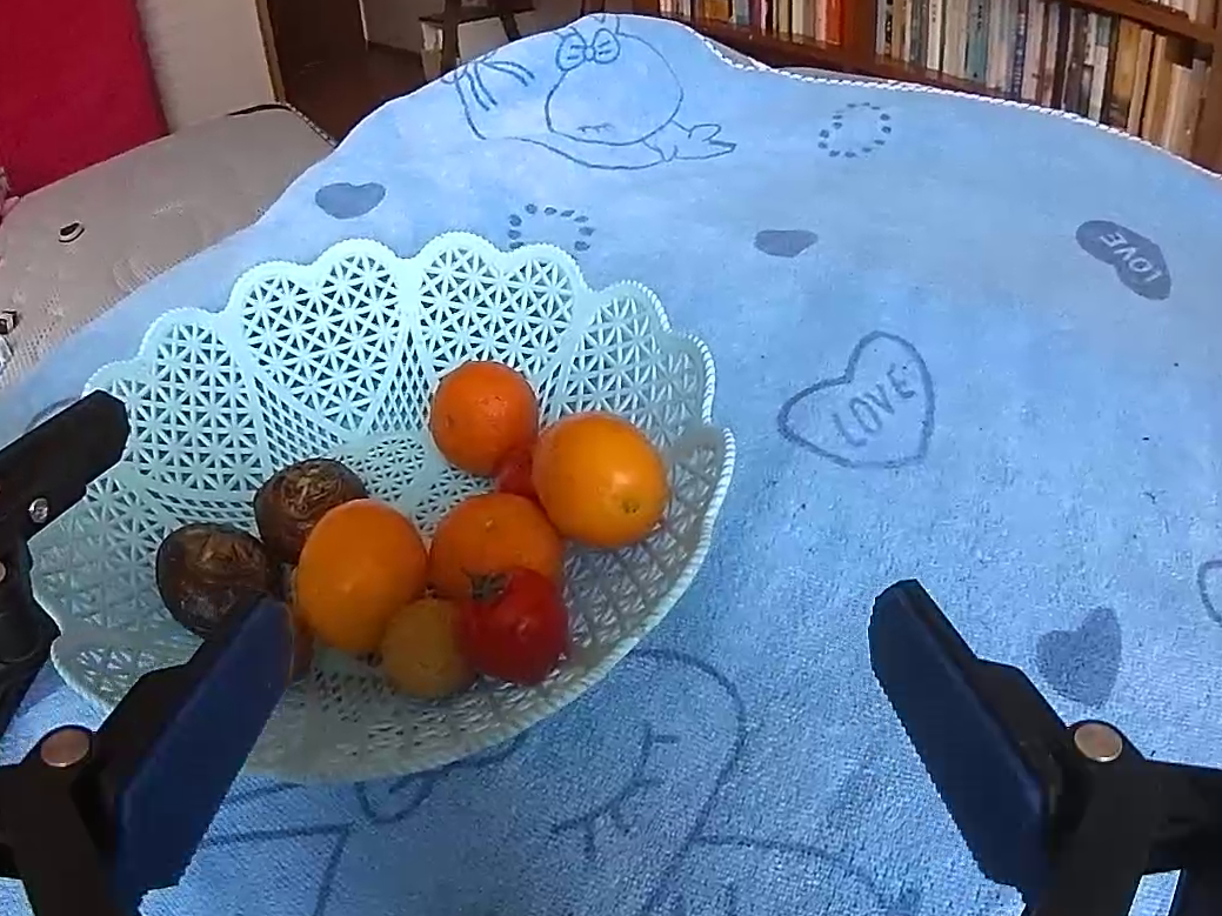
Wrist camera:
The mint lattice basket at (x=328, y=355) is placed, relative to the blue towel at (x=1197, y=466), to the left in this shot.
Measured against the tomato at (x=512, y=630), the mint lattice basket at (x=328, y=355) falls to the left in the image.
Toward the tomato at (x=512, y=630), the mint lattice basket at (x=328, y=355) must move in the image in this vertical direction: down.
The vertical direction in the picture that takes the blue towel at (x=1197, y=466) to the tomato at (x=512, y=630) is down.
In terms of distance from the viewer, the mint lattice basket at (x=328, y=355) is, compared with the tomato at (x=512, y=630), farther.
